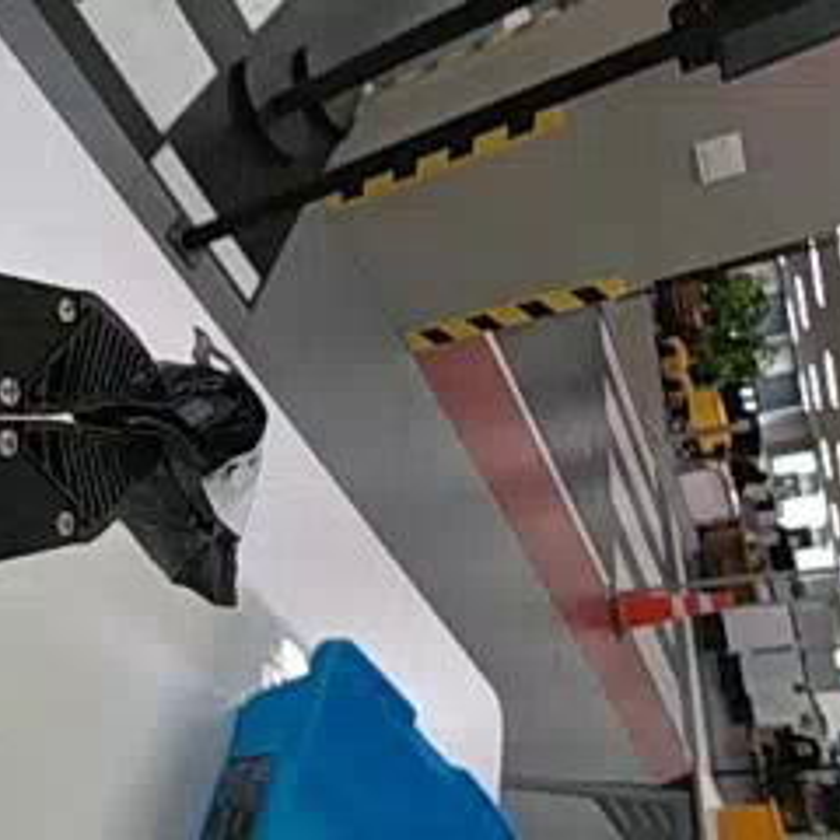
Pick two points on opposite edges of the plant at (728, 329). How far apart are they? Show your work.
True size ≈ 69.6 cm
Edges: (703, 328), (762, 332)
Size in pixels = √((762 − 703)² + (332 − 328)²) = 59 px
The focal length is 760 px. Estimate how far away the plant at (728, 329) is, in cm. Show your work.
Distance from the camera = focal length × true size / size in pixels = 760 × 69.6 / 59 = 896.5 cm
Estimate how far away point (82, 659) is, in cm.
37.1
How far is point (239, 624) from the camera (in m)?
0.481
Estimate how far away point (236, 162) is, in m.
2.044
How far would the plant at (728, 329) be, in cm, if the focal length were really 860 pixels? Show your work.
Distance from the camera = focal length × true size / size in pixels = 860 × 69.6 / 59 = 1014.5 cm
